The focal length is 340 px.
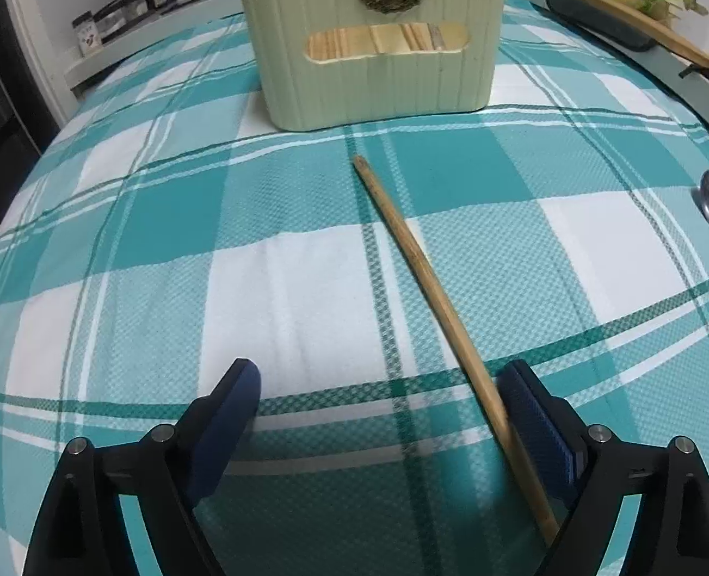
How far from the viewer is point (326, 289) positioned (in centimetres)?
13.6

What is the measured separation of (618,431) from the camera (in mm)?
91

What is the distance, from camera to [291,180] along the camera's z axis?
0.172 metres

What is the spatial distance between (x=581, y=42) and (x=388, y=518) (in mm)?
580

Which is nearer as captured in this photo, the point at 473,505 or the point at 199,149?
the point at 473,505

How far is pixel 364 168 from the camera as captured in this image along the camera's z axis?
0.169 metres

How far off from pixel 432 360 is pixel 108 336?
0.502 feet

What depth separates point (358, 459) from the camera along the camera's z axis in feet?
0.331

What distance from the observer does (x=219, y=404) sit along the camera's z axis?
0.088m

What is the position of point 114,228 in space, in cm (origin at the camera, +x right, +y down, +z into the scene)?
(-15.6, -3.6, 17.5)

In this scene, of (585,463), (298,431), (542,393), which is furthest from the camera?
(298,431)

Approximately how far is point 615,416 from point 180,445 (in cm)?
14.7

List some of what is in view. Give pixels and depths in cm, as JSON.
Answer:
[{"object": "wooden chopstick", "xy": [435, 294], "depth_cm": 12.9}, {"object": "cream utensil holder", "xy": [374, 33], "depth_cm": 14.5}, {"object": "teal checked cloth", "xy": [161, 267], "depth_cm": 15.3}]

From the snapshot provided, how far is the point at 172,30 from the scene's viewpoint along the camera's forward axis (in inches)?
17.40

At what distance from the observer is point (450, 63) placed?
16.5 centimetres

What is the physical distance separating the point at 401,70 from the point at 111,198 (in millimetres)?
217

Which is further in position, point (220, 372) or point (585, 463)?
point (220, 372)

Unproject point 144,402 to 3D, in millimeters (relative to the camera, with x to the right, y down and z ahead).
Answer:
(-90, 49, 117)
